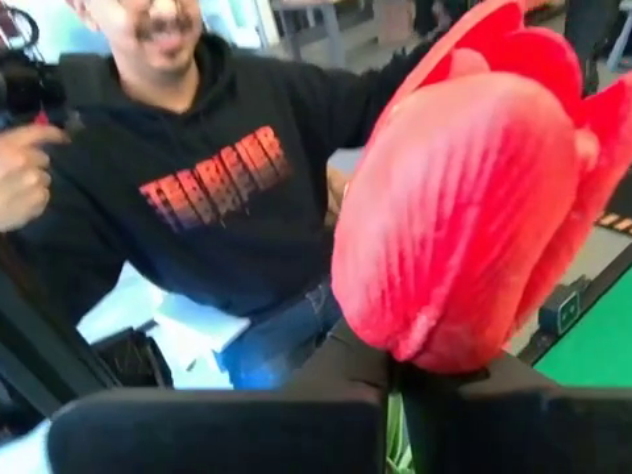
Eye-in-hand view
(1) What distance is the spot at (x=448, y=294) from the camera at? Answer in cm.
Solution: The spot at (x=448, y=294) is at a depth of 6.6 centimeters.
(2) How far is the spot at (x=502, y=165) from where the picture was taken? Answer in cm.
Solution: The image puts the spot at (x=502, y=165) at a depth of 6.1 centimeters.
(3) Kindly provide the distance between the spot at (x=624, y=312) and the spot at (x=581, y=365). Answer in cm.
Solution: The spot at (x=581, y=365) lies at a distance from the spot at (x=624, y=312) of about 10.7 centimeters.
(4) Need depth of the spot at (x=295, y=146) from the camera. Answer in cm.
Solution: From the viewpoint of this photo, the spot at (x=295, y=146) is 69.1 centimeters away.
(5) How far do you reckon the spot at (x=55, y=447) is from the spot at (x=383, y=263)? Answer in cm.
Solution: A string stretched from the spot at (x=55, y=447) to the spot at (x=383, y=263) would measure 4.9 centimeters.
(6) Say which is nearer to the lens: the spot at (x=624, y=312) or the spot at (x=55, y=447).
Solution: Between the spot at (x=624, y=312) and the spot at (x=55, y=447), the one that comes first in depth is the spot at (x=55, y=447).
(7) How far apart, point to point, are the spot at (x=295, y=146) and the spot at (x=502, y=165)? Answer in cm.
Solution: Between the spot at (x=295, y=146) and the spot at (x=502, y=165), the distance is 64.7 centimeters.
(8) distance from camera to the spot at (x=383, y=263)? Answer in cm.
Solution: From where the picture was taken, the spot at (x=383, y=263) is about 7.0 centimeters away.
